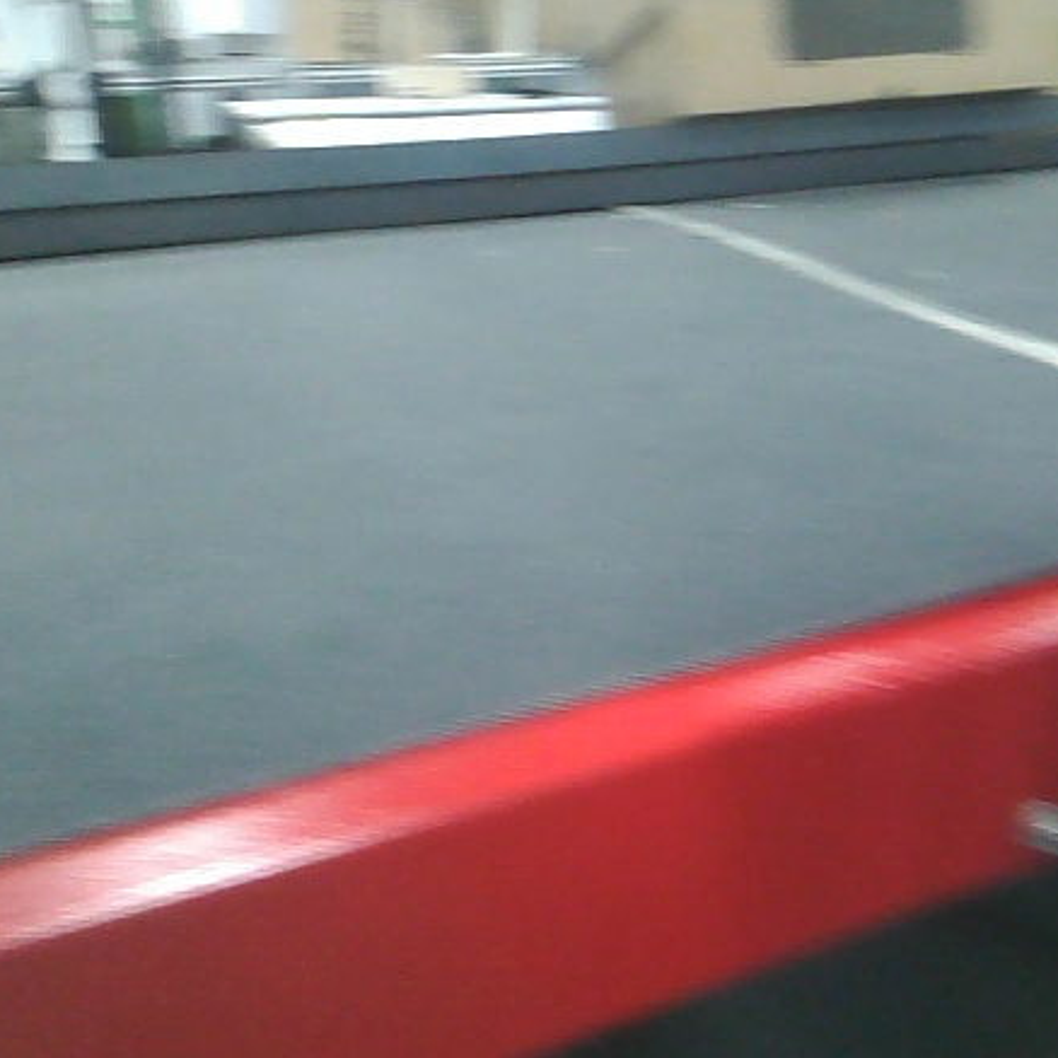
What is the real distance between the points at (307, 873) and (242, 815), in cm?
3.1
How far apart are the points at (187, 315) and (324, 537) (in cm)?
45.7
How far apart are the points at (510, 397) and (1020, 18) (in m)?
0.976
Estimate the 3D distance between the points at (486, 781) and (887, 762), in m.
0.120
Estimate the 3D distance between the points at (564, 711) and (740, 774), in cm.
5.7
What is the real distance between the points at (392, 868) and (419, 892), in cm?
1.0
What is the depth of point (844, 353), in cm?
72.2
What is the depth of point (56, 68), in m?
3.059
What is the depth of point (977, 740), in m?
0.372
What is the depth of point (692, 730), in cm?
34.9
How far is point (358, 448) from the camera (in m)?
0.583
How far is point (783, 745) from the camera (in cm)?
34.3
